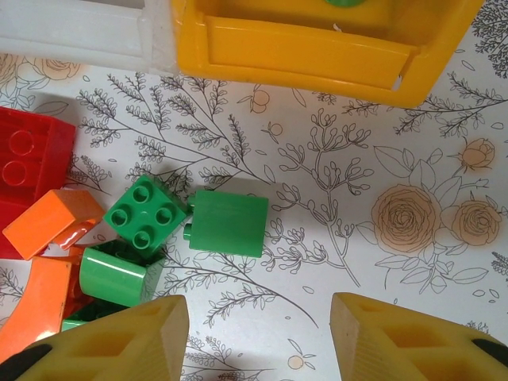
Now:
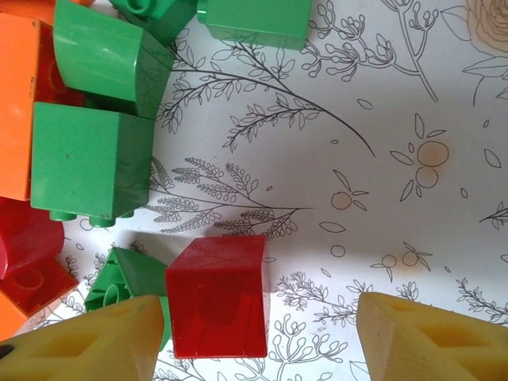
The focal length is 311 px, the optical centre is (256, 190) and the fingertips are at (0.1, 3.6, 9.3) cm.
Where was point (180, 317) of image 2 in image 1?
out of view
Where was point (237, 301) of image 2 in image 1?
out of view
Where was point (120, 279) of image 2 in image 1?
out of view
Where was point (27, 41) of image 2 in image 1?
[61, 276]
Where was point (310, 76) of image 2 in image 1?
[267, 270]
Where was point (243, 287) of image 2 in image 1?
out of view
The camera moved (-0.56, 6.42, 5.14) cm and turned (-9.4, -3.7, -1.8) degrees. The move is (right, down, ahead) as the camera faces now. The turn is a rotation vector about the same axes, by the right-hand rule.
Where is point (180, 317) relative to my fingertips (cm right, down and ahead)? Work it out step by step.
Match in image 1: out of view, so can't triangulate
Depth by eye: about 10.2 cm
Right of the camera = (x - centre x) * depth / focal length = (180 - 256) * 10.2 / 311 = -2.5 cm
Down from the camera = (y - centre y) * depth / focal length = (317 - 190) * 10.2 / 311 = 4.2 cm
From the fingertips = (right, down, depth) - fingertips = (-2.5, 4.2, 10.2) - (0.1, 3.6, 9.3) = (-2.6, 0.6, 0.9) cm
If I closed now, would that point be between the fingertips? maybe
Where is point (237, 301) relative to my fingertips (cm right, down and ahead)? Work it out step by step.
Match in image 1: out of view, so can't triangulate
Depth by eye: about 10.0 cm
Right of the camera = (x - centre x) * depth / focal length = (237 - 256) * 10.0 / 311 = -0.6 cm
Down from the camera = (y - centre y) * depth / focal length = (301 - 190) * 10.0 / 311 = 3.6 cm
From the fingertips = (right, down, depth) - fingertips = (-0.6, 3.6, 10.0) - (0.1, 3.6, 9.3) = (-0.7, 0.0, 0.7) cm
If I closed now, would that point be between the fingertips? maybe
